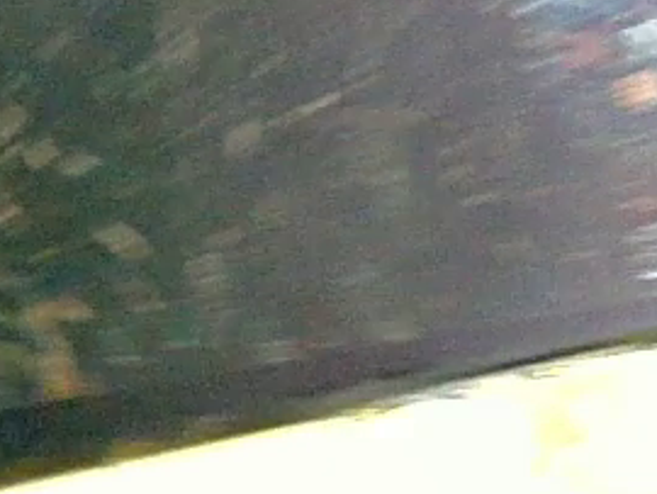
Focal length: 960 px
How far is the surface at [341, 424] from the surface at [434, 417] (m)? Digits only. 0.030
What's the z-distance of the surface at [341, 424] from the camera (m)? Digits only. 0.196
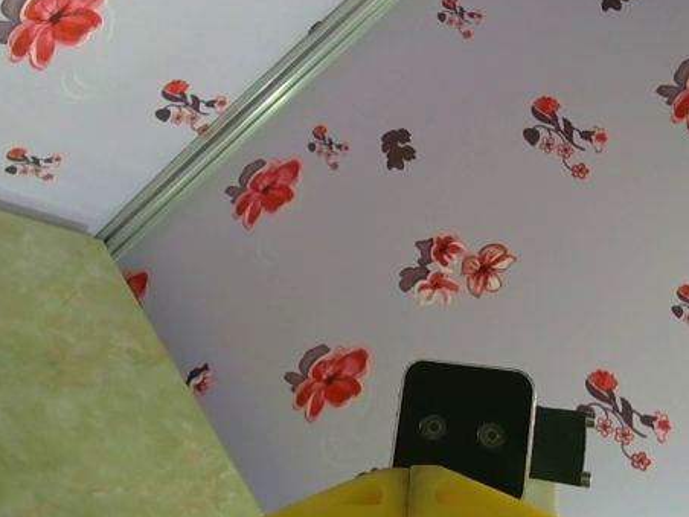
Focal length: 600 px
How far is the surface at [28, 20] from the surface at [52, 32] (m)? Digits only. 0.026
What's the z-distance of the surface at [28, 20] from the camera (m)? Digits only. 0.602
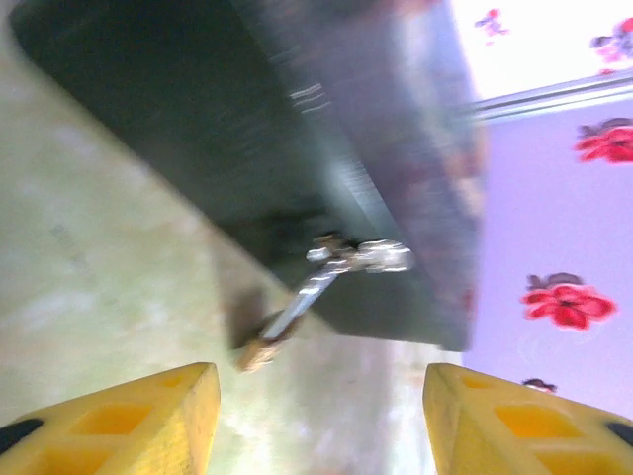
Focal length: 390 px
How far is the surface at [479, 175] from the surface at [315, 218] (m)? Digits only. 0.172
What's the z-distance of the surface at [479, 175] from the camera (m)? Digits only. 0.269
